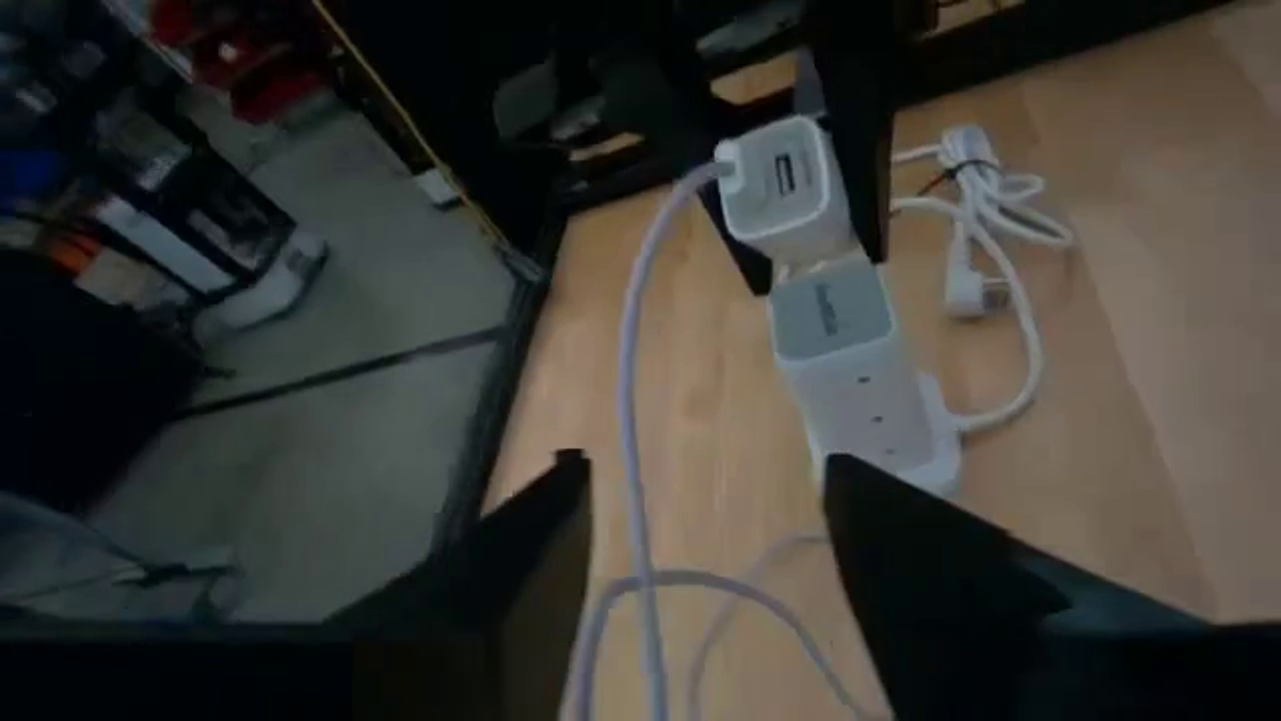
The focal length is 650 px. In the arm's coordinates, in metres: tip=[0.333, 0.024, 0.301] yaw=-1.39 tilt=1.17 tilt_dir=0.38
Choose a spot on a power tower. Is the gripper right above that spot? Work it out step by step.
Power tower: pixel (851, 361)
Spot straight below the gripper: below the picture
Gap right in the picture ≈ 0.026 m
Gap up in the picture ≈ 0.159 m
Picture right, in the arm's axes = (cos(yaw), sin(yaw)) = (cos(-1.39), sin(-1.39)) = (0.180, -0.984)
Picture up, in the arm's axes = (-sin(yaw), cos(yaw)) = (0.984, 0.180)
Move = gap right · picture right + gap up · picture up = 0.026 · (0.180, -0.984) + 0.159 · (0.984, 0.180) = (0.161, 0.003) m
Goal = tip + move = (0.333, 0.024) + (0.161, 0.003) = (0.494, 0.027) m
Length of the move = √(0.161² + 0.003²) = 0.161 m
Lined up (within 0.02 m)? 0.161 ≥ 0.02, so no
